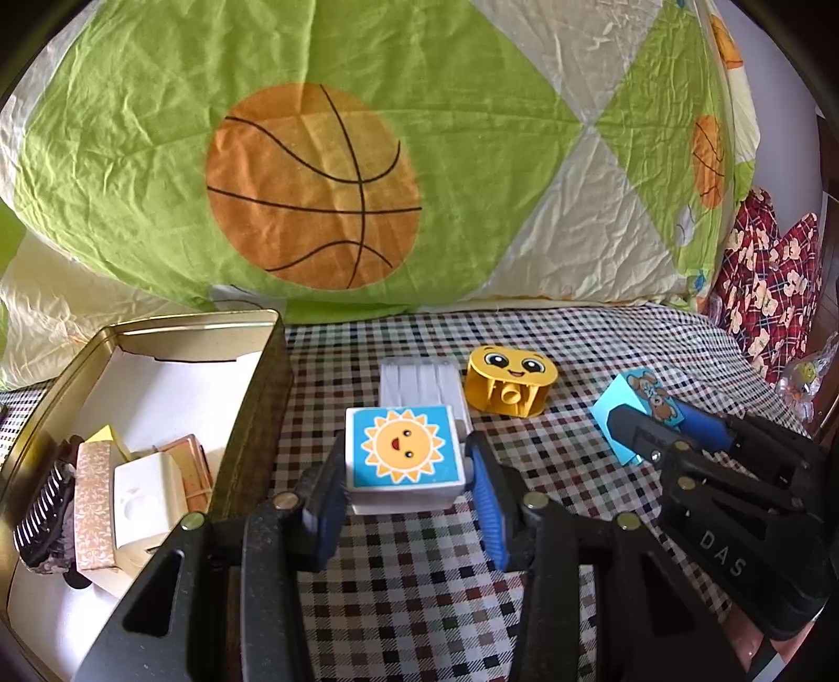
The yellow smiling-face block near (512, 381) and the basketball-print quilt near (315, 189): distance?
181 millimeters.

